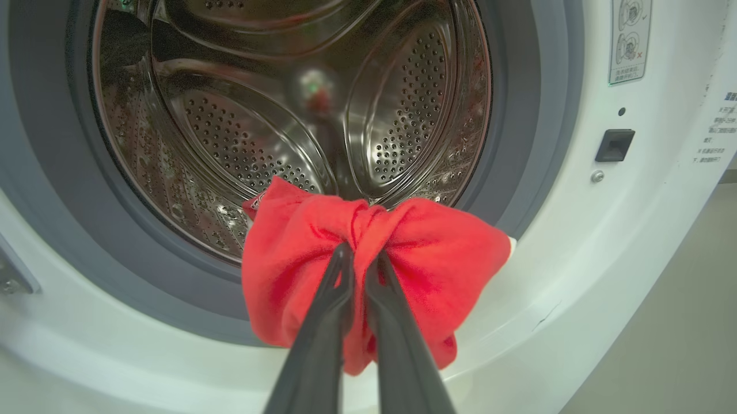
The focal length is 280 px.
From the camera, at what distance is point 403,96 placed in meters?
0.49

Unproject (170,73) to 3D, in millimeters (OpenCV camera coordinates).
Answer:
(-314, -233, 427)

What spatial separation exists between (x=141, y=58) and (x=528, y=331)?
59.8 centimetres

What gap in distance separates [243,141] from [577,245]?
1.679 feet

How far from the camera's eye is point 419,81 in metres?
0.48

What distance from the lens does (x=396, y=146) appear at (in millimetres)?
532

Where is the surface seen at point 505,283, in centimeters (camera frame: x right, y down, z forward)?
(11.5, 5.3, 23.7)

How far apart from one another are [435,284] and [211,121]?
524 mm

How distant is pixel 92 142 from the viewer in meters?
0.18

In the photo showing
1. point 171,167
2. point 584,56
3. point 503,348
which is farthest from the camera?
point 171,167

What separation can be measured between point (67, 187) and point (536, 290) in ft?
1.13

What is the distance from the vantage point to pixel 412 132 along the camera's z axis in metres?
0.52

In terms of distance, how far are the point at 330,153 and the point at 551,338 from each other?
424mm

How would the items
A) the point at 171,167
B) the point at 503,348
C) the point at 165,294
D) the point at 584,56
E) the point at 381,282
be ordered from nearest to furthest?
the point at 381,282 → the point at 584,56 → the point at 165,294 → the point at 503,348 → the point at 171,167

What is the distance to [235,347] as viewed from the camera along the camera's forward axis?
0.23 metres

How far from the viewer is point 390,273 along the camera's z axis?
0.09 metres

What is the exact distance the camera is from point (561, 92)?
0.511ft

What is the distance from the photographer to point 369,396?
10.79 inches

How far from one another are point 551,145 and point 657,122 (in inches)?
2.96

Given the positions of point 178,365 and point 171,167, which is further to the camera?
point 171,167

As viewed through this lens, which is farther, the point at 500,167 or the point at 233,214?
the point at 233,214

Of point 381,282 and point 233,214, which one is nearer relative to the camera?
point 381,282

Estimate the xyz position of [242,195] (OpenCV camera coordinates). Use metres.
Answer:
(-0.247, -0.049, 0.544)
